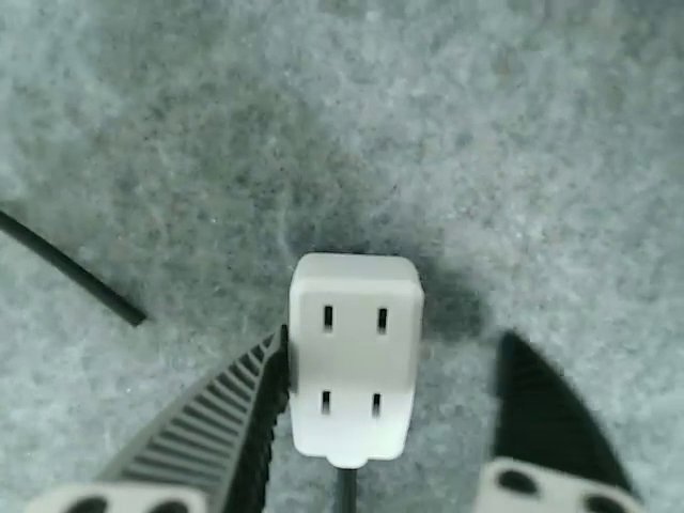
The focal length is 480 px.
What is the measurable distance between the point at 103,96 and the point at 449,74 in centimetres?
8.3

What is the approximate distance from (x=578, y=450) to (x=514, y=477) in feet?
0.050

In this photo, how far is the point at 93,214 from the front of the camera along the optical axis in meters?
0.126

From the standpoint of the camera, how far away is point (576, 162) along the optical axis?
0.370ft

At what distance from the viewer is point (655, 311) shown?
0.400ft

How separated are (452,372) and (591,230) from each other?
50 millimetres

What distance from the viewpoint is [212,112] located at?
0.382 ft

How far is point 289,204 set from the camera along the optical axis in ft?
0.398

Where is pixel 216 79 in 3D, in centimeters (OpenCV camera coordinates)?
(-2.9, -4.2, 11.4)

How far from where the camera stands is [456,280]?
12.4 cm

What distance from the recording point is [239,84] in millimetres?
114

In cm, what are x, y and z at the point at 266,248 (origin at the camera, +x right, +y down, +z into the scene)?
(-1.9, -0.2, 12.5)

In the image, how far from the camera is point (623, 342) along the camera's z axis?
0.125m

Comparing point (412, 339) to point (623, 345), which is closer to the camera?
point (412, 339)

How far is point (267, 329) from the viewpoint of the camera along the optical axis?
0.132 meters

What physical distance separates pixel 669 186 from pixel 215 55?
0.110 metres

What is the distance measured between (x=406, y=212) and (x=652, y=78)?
61 mm

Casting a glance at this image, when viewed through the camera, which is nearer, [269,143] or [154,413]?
[269,143]

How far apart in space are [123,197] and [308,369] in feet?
0.215

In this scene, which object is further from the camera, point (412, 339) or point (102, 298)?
point (102, 298)

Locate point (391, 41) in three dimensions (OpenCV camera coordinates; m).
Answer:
(0.012, -0.048, 0.108)
